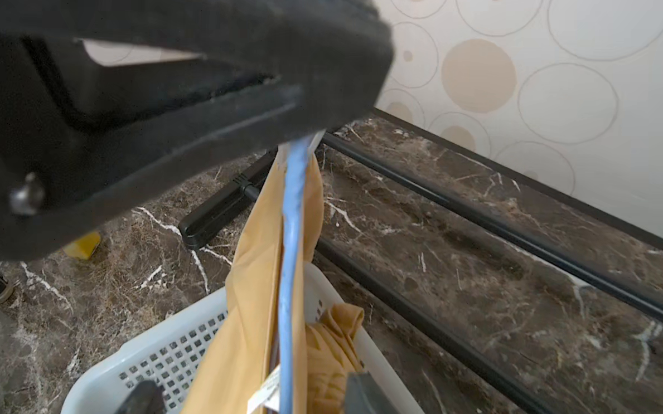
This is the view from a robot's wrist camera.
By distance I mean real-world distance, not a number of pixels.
distance between the spot at pixel (621, 179) and the spot at pixel (126, 115) = 61.8 centimeters
the spot at pixel (485, 242) depth (from camera) = 52.8 centimeters
the spot at pixel (129, 353) camera range = 32.5 centimeters
the spot at pixel (621, 179) z-depth = 54.7 centimeters
viewer distance to the spot at pixel (126, 115) = 6.9 centimeters
straight-line distance the spot at pixel (519, 368) to the spot at pixel (129, 353) = 38.5 centimeters
